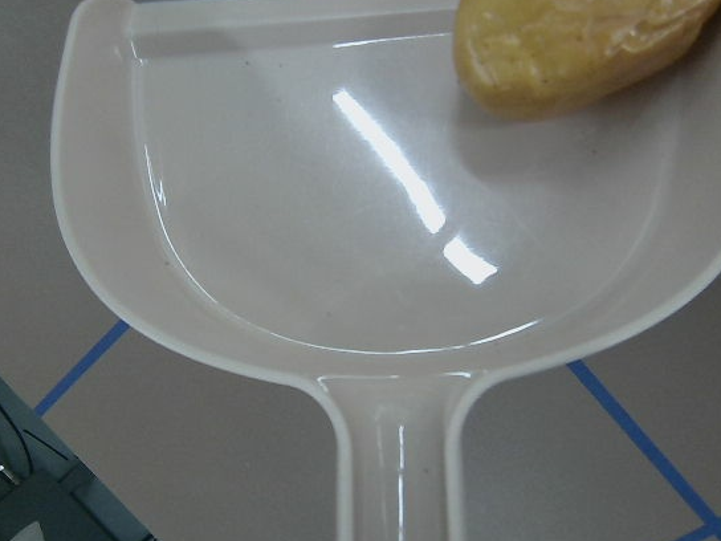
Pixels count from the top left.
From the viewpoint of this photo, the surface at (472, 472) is 18 in away.
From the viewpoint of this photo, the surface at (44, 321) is 20 in away.
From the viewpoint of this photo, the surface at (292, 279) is 9 in away.
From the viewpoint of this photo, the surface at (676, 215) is 8 in away.
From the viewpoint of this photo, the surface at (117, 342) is 20 in away.
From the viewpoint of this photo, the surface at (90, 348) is 20 in away.
